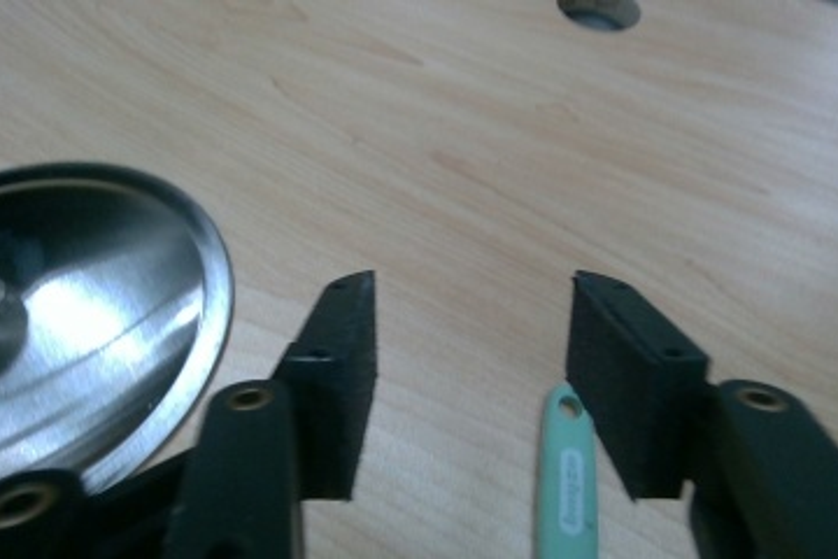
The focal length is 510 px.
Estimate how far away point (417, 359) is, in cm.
17.9
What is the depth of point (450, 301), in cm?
19.2
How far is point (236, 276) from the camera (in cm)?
19.2
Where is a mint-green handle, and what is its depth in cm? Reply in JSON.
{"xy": [569, 473], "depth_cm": 15.5}
